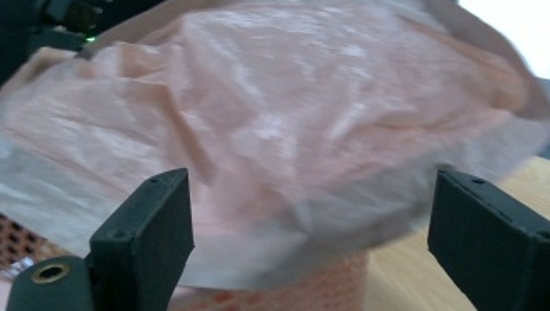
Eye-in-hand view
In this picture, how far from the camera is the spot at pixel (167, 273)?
0.082m
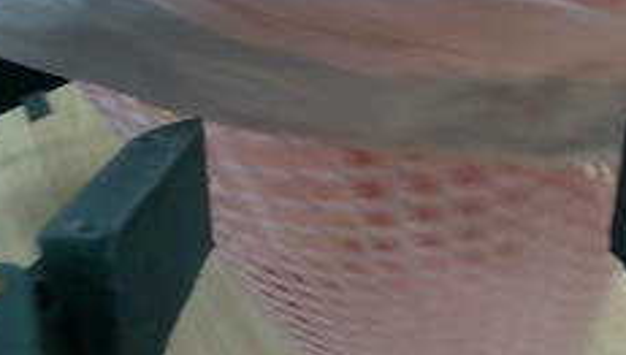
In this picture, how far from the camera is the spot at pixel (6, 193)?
0.476m
